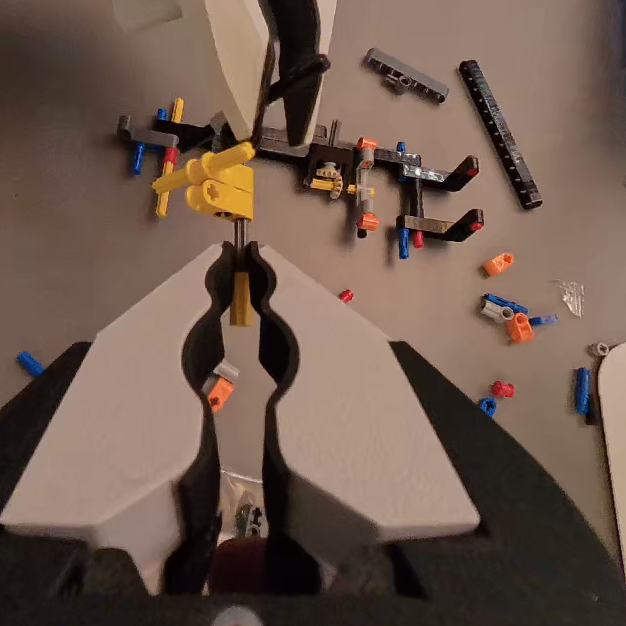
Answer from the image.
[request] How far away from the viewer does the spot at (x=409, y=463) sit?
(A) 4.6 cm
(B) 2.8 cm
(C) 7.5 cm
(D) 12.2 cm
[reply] (C)
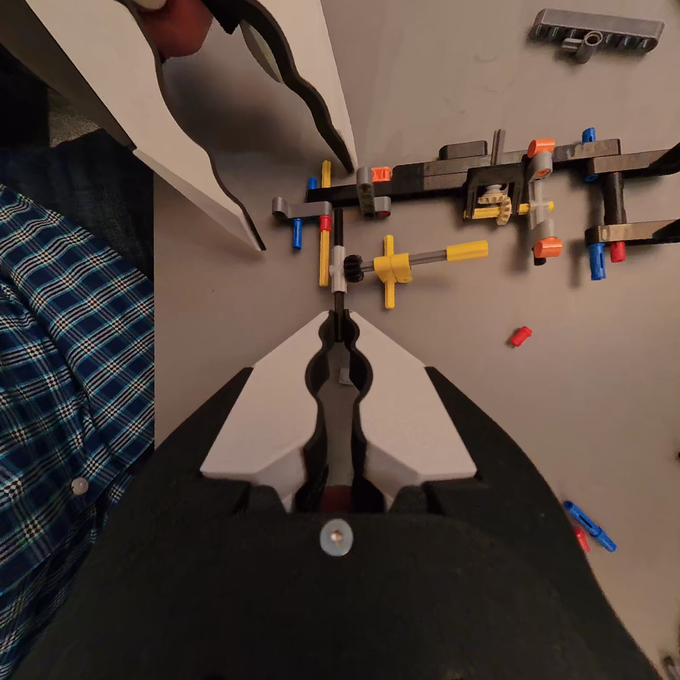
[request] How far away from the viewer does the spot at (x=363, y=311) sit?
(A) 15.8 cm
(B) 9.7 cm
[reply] (A)
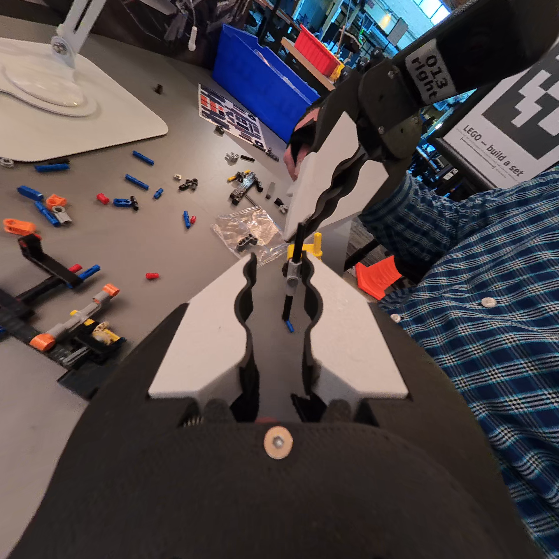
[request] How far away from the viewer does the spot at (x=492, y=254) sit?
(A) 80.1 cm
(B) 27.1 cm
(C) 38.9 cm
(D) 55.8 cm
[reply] (B)
